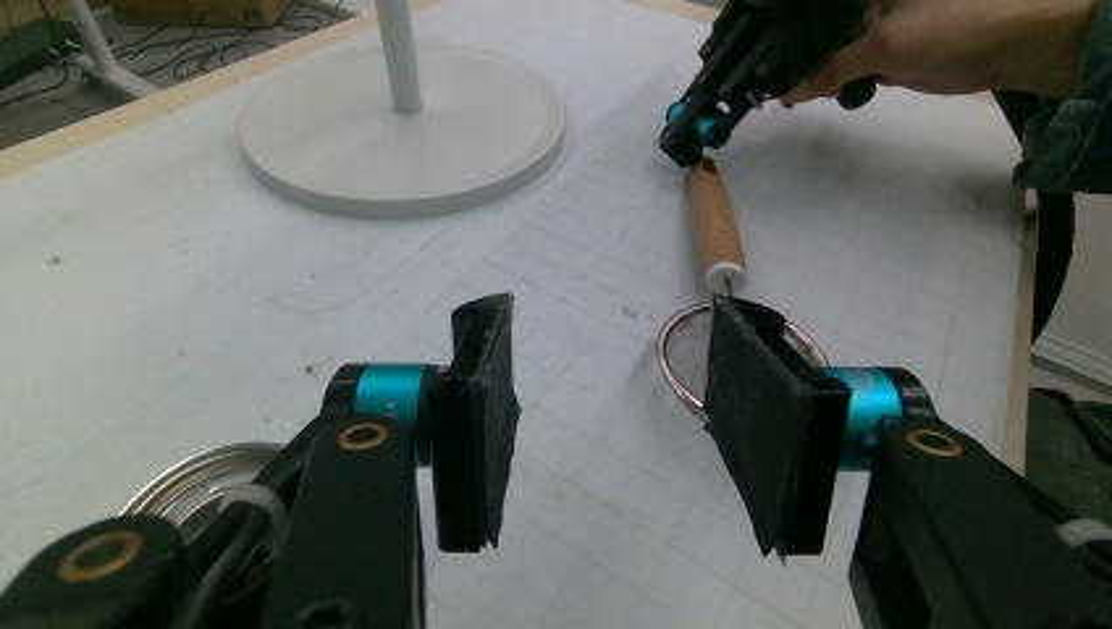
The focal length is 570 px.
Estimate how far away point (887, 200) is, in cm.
35.4
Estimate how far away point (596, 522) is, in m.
0.20
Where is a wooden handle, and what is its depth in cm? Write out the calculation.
Position in the image: (717, 221)
Edge pixels: (695, 230), (736, 222)
Size in the image = sqrt((736 - 695)^2 + (230 - 222)^2) = 42 px
Real size: about 2.1 cm
Depth = focal length * real size / size in the image = 570 * 2.1 / 42 = 28.5 cm
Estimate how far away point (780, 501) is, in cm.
7.8
